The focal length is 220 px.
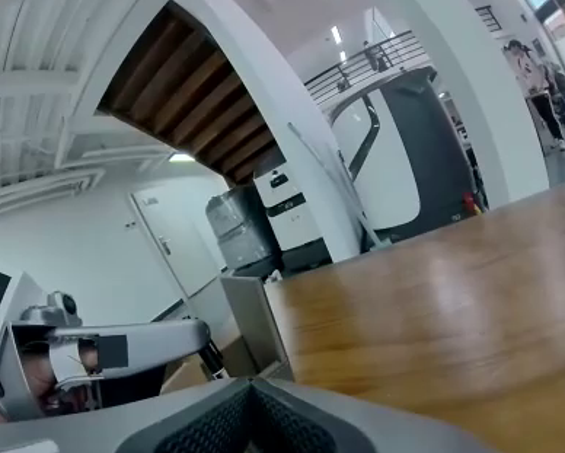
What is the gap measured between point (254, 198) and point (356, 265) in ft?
6.673

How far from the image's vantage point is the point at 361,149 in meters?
1.263

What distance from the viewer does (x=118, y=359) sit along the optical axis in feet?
0.301

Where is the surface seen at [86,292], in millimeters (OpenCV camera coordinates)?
(-2405, 728, 2003)

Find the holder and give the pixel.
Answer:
[251,318]

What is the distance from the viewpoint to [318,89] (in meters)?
5.904

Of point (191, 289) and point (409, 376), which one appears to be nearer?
point (409, 376)

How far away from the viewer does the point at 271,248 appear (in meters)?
2.352

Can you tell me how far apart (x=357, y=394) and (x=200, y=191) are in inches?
178.90

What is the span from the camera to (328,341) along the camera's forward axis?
27.9 cm

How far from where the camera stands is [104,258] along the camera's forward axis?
2.350 metres

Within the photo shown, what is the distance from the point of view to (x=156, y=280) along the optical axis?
9.397 feet

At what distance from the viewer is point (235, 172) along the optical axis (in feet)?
10.362

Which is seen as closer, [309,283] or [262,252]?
[309,283]

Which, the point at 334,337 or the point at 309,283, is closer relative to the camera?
the point at 334,337

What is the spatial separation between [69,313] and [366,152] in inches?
54.93

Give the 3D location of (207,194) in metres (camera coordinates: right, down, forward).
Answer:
(-1.531, -0.693, 4.412)

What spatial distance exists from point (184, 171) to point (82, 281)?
2797 millimetres
